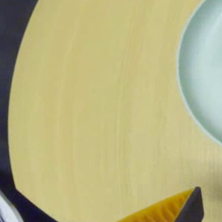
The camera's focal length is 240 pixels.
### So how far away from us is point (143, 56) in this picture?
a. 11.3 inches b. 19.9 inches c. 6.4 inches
a

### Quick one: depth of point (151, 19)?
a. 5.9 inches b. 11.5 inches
b

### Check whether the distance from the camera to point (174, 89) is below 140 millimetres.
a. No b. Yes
a

